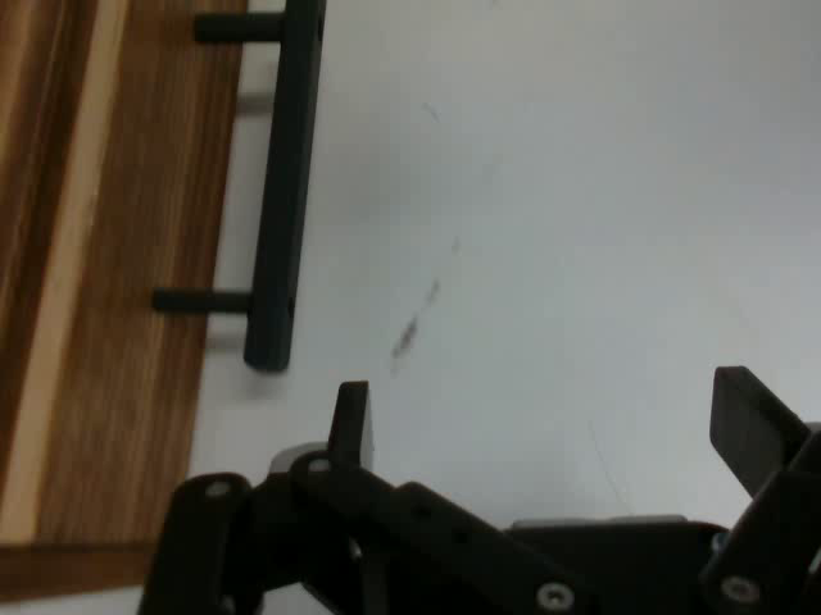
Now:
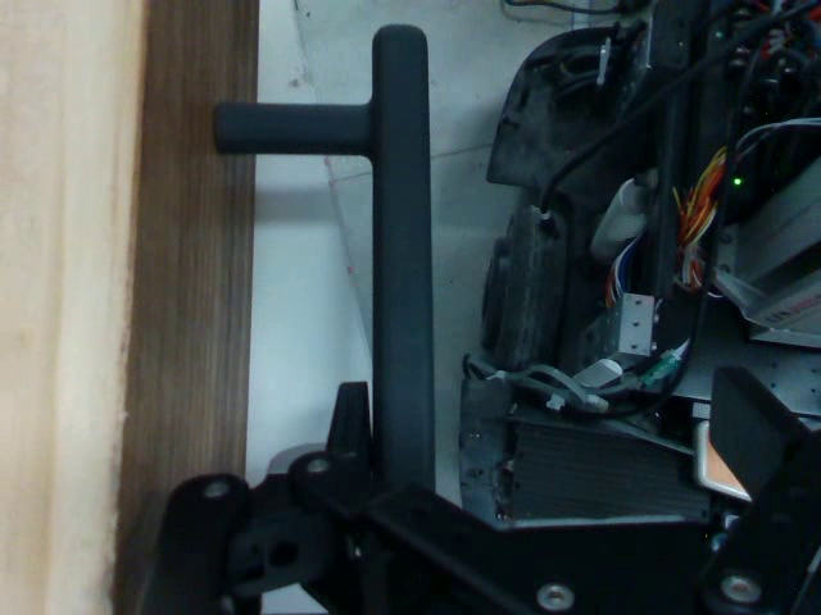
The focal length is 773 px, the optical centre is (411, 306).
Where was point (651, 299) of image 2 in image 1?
out of view
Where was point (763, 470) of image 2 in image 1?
on the gripper
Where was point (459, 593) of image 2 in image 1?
on the gripper
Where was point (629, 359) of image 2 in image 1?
out of view
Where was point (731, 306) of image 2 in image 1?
out of view
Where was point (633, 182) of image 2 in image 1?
out of view
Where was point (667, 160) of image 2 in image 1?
out of view
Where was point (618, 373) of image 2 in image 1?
out of view
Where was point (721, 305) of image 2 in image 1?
out of view
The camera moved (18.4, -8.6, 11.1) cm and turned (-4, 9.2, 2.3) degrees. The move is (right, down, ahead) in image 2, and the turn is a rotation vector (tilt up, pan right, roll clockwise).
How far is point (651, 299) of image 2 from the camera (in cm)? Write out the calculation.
In image 1: out of view, so can't triangulate
Estimated depth: about 50.8 cm
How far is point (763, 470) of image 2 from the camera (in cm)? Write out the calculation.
In image 1: it moves with the camera, so can't triangulate
Estimated depth: about 15.3 cm
